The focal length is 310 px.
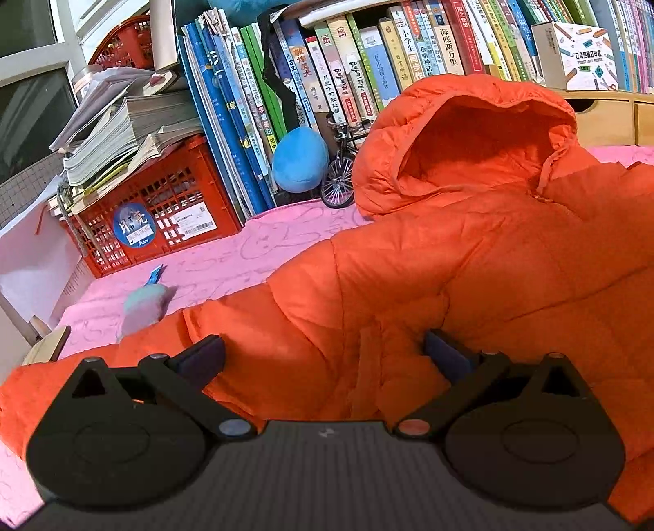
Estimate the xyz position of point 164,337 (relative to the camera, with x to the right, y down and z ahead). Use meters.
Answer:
(-0.097, 0.043, 0.162)

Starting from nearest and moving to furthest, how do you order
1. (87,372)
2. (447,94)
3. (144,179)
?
1. (87,372)
2. (447,94)
3. (144,179)

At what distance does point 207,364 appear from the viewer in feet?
0.368

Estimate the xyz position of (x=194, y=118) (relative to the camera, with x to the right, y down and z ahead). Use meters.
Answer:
(-0.180, -0.202, 0.357)

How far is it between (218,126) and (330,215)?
178 mm

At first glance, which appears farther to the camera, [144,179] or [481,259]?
[144,179]

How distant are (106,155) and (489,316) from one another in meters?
0.426

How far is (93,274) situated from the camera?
18.79 inches

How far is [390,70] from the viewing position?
0.323 metres

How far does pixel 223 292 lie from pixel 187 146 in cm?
19.5

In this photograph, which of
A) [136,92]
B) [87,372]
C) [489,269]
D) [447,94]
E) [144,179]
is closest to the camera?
[87,372]

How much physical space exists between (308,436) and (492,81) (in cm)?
28.5

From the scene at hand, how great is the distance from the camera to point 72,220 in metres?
0.386

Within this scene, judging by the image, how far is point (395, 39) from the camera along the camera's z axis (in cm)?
29.7

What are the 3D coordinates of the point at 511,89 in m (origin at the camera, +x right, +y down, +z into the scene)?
(0.159, -0.152, 0.196)

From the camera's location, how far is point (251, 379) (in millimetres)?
128

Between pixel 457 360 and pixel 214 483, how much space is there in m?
0.091

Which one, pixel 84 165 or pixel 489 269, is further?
pixel 84 165

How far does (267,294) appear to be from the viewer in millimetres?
159

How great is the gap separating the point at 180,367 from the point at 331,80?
1.153 feet

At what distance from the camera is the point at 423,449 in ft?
0.170

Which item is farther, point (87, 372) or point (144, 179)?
point (144, 179)

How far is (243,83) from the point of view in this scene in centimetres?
31.2
